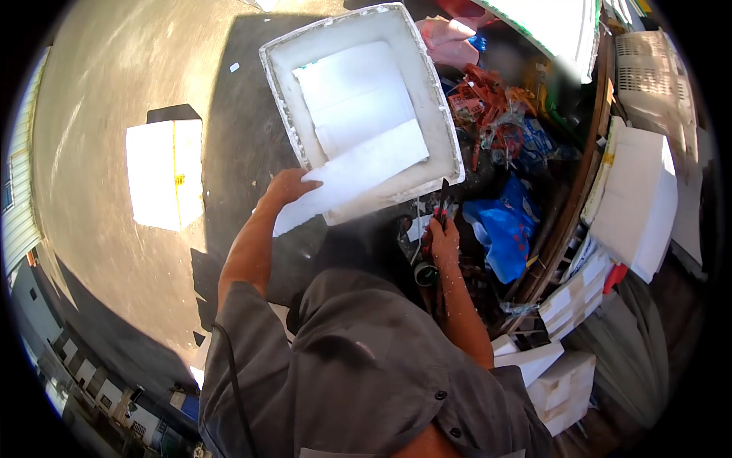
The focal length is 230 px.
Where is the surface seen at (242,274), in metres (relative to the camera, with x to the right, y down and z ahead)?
(-0.198, 0.090, 0.351)

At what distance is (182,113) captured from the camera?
99.5 cm

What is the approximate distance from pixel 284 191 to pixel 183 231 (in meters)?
1.33

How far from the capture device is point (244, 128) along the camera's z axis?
107.4 centimetres

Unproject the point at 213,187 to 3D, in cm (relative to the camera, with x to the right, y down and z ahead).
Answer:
(-88.2, -19.8, 118.7)

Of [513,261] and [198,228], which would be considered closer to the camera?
[513,261]

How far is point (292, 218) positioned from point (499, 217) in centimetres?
68.6

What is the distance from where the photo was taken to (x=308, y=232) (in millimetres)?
1365

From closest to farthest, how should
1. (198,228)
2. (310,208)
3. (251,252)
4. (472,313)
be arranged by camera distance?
1. (251,252)
2. (472,313)
3. (310,208)
4. (198,228)

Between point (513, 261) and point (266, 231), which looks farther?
point (513, 261)

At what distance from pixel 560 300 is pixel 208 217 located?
1.90m

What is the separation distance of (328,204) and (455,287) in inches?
15.32

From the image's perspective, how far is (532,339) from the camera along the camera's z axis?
3.810ft

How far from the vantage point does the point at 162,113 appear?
982mm

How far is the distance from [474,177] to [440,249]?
60.1 centimetres

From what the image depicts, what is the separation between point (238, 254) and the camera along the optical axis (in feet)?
1.20

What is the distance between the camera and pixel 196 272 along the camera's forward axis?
1414 mm

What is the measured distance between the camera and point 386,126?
777mm

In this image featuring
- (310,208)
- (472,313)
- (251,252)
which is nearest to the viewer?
(251,252)

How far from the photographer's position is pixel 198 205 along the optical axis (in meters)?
1.15

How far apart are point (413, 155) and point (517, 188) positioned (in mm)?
507

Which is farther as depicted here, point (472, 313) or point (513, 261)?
point (513, 261)

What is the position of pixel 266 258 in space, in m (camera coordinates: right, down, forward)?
(-0.177, 0.072, 0.413)
